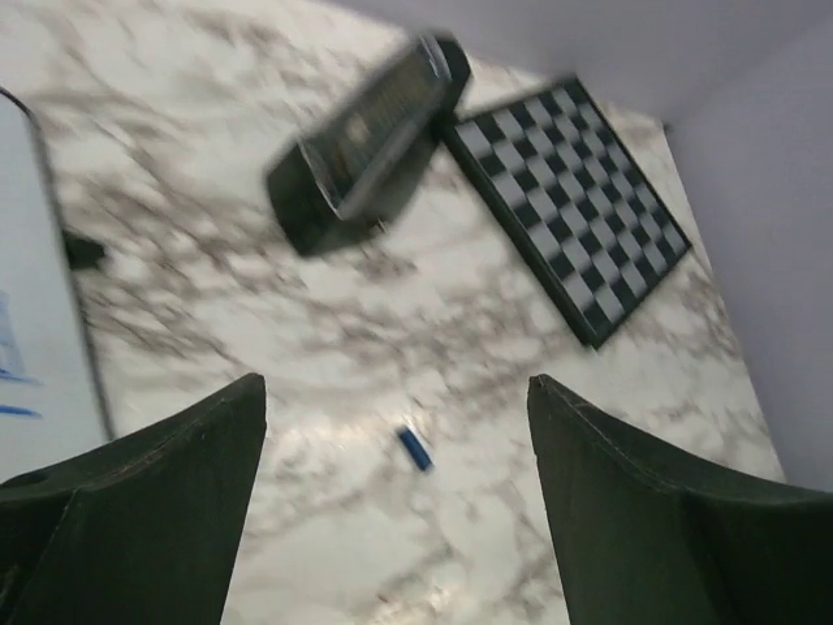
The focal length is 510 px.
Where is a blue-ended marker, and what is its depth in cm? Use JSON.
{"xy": [409, 439], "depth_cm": 44.5}
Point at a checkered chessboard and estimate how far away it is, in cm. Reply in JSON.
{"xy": [548, 163], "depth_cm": 65.5}
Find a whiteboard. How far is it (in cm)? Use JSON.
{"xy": [54, 419], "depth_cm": 29.0}
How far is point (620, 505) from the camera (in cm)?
8.2
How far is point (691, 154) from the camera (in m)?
0.888
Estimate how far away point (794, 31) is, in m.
0.749
